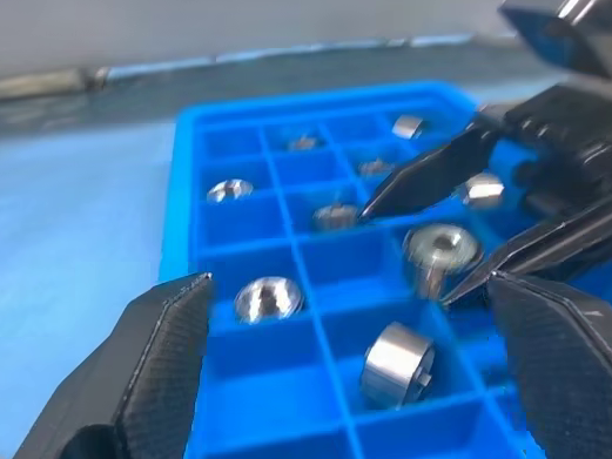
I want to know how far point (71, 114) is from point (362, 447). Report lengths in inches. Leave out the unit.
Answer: 22.1
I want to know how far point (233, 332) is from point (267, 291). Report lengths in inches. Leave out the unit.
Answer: 1.3
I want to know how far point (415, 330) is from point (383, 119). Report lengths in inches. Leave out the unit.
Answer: 8.9
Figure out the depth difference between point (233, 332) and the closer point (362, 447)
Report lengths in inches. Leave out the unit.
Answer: 1.5
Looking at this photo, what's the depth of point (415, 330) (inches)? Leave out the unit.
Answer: 8.7
